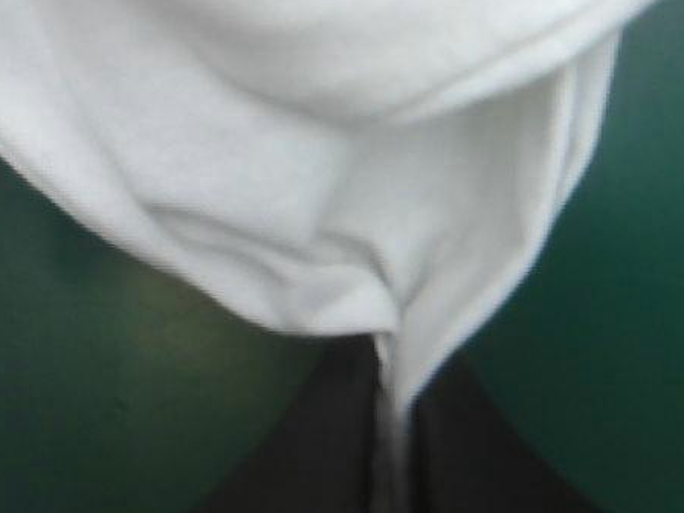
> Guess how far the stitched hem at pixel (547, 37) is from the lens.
3.7 in
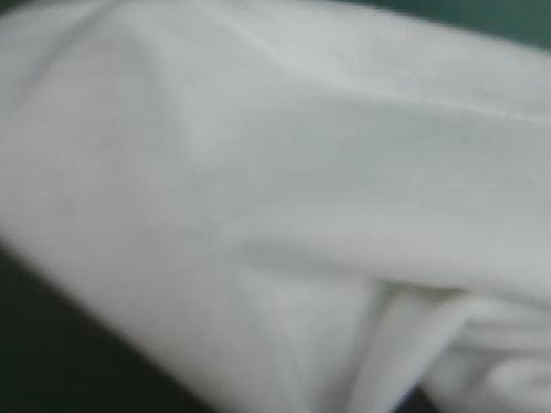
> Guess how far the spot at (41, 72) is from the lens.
5.4 in
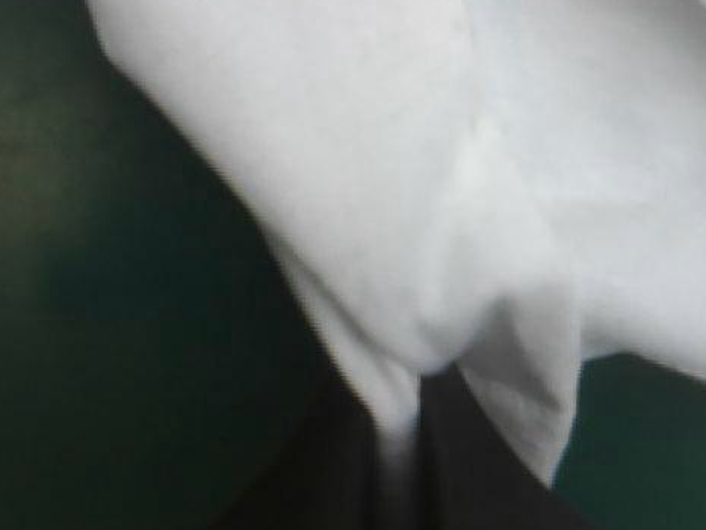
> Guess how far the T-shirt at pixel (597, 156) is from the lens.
4.2 in
